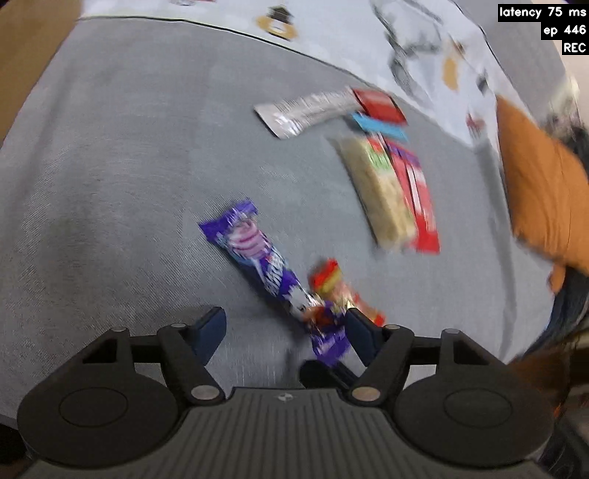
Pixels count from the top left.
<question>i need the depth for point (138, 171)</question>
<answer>The camera is 16.3 centimetres from point (138, 171).</answer>
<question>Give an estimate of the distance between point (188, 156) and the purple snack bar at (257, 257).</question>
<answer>Roughly 9.2 centimetres.</answer>
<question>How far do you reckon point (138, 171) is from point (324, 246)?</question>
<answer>Close to 15.0 centimetres.</answer>
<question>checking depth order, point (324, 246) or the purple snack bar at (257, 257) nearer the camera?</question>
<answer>The purple snack bar at (257, 257).</answer>
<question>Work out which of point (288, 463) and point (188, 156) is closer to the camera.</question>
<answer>Pretty sure it's point (288, 463).</answer>
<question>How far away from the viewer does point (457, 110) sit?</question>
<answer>Its depth is about 45.3 centimetres.</answer>
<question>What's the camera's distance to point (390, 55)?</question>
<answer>Approximately 36.9 centimetres.</answer>
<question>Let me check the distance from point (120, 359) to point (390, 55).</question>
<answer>Around 52.8 centimetres.</answer>
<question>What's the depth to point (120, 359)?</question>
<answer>6.6 centimetres from the camera.</answer>
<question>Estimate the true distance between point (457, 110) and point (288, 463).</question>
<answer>Estimated: 64.1 centimetres.</answer>
